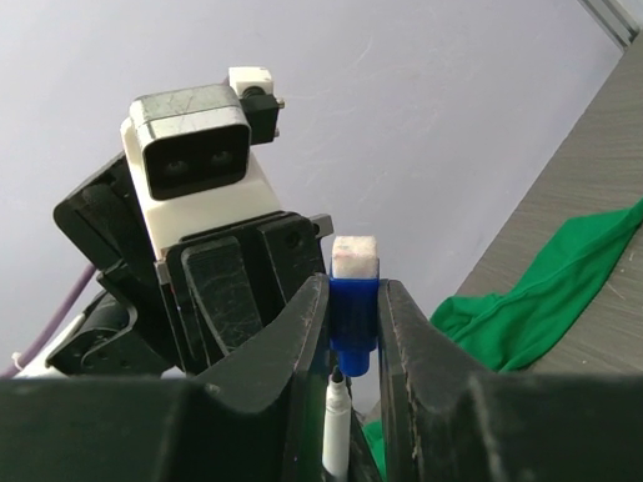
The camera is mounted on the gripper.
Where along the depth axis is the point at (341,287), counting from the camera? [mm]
134 mm.
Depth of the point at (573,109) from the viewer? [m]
0.815 m.
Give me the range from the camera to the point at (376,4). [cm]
72.4 cm.
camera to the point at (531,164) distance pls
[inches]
31.9 in.
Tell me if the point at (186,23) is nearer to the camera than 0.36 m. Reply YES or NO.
NO.
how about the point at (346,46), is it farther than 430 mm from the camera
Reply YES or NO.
YES.
